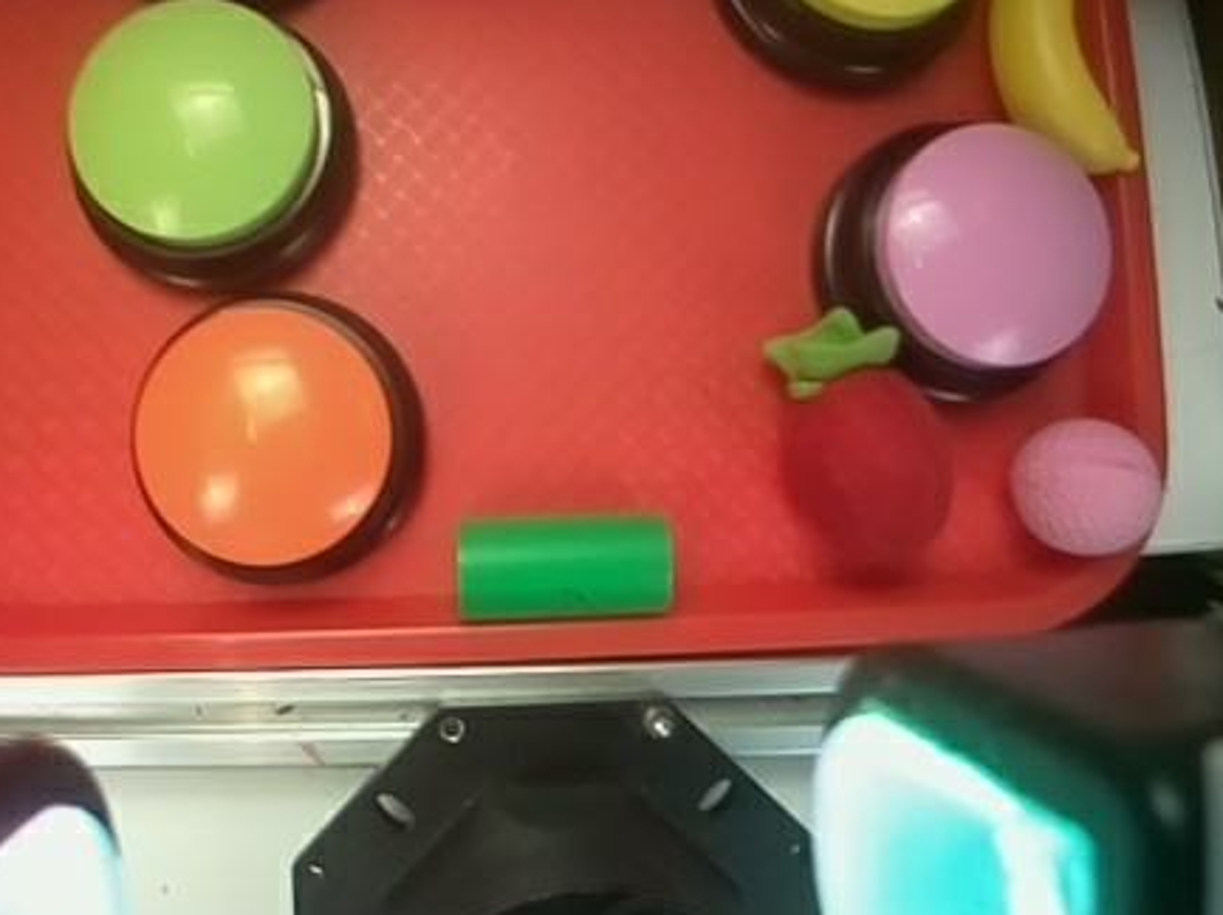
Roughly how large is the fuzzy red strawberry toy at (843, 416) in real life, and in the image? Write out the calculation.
Actual size ~ 7.1 cm
Endpoints: (803, 335), (914, 558)
Size in pixels = sqrt((914 - 803)**2 + (558 - 335)**2) = 249 px
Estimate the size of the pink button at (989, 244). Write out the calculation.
Actual size ~ 7.1 cm
Endpoints: (907, 163), (1079, 334)
Size in pixels = sqrt((1079 - 907)**2 + (334 - 163)**2) = 243 px
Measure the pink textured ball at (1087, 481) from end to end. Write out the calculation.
Actual size ~ 4.0 cm
Endpoints: (1087, 419), (1087, 554)
Size in pixels = 554 - 419 = 135 px
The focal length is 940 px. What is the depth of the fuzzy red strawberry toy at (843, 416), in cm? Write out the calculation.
Distance = focal length * actual size / size in pixels = 940 * 7.1 / 249 = 26.8 cm
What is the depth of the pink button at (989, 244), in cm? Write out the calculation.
Distance = focal length * actual size / size in pixels = 940 * 7.1 / 243 = 27.5 cm
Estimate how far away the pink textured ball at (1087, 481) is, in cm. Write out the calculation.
Distance = focal length * actual size / size in pixels = 940 * 4.0 / 135 = 27.9 cm
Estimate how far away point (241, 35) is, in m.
0.259
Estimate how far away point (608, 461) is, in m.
0.292
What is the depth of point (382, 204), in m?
0.293
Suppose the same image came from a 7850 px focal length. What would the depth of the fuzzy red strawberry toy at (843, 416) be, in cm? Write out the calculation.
Distance = focal length * actual size / size in pixels = 7850 * 7.1 / 249 = 223.8 cm
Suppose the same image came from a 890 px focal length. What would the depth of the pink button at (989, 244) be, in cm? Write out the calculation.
Distance = focal length * actual size / size in pixels = 890 * 7.1 / 243 = 26.0 cm
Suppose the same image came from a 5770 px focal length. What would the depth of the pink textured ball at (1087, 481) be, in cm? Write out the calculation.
Distance = focal length * actual size / size in pixels = 5770 * 4.0 / 135 = 171.0 cm
